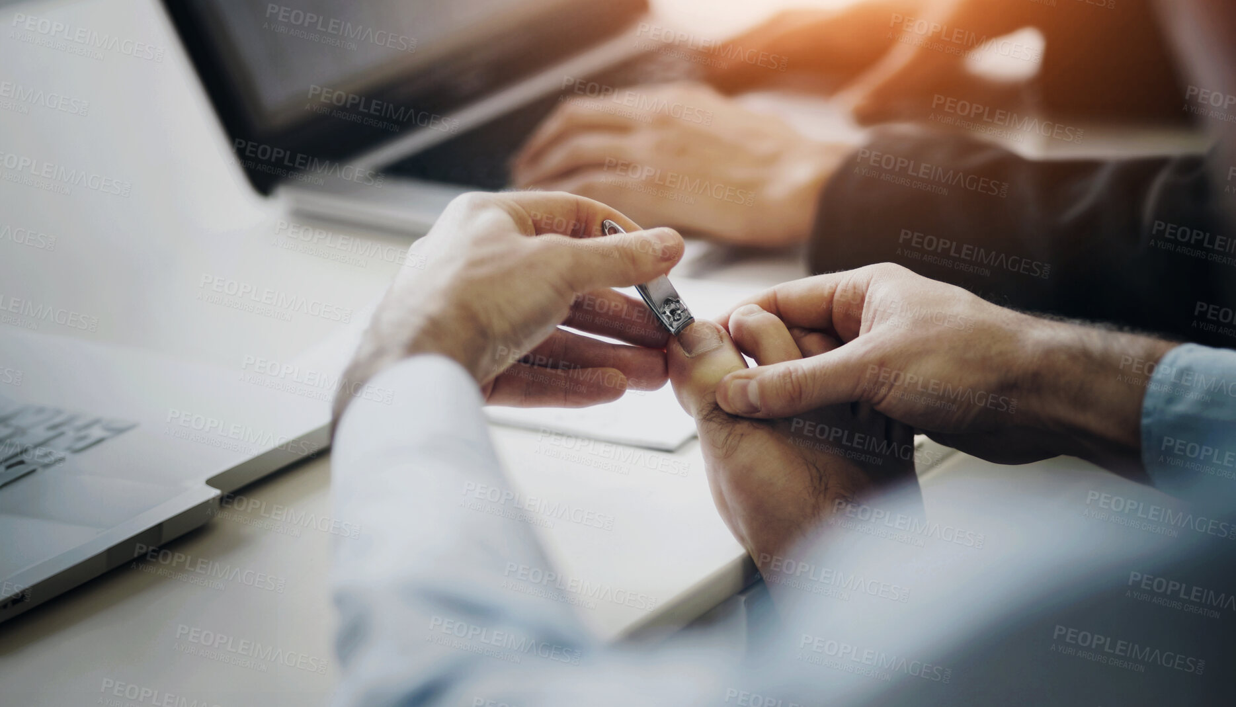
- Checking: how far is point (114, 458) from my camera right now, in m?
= 0.302
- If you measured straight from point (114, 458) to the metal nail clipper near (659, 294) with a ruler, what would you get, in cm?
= 19.4
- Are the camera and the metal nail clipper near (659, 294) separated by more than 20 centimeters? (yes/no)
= yes
